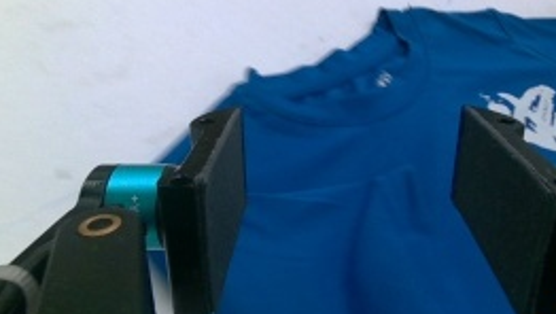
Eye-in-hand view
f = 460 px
Q1. Check which of the shirt seen at 391,107 and the spot at 393,22 is farther from the camera.
A. the spot at 393,22 B. the shirt seen at 391,107
A1. A

Q2. Of the spot at 374,153 and the spot at 402,18, which lies nearer to the camera?
A. the spot at 374,153 B. the spot at 402,18
A2. A

Q3. Compute the depth of the spot at 397,259 in camera coordinates.
A. 18.3 cm B. 10.1 cm C. 60.7 cm D. 33.4 cm
A3. A

Q4. How far off is the spot at 332,276 from whoever took this picture?
A. 53.4 cm B. 17.7 cm C. 30.7 cm
A4. B

